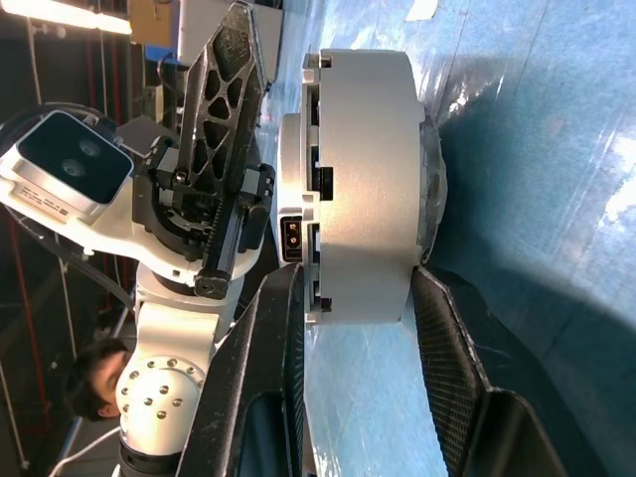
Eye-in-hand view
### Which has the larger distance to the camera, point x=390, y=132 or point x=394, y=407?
point x=394, y=407

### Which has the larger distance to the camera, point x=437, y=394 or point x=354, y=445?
point x=354, y=445

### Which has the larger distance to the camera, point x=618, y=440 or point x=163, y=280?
point x=163, y=280

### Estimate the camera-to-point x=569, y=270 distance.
7.9 cm

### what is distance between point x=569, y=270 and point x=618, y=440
3.1 cm

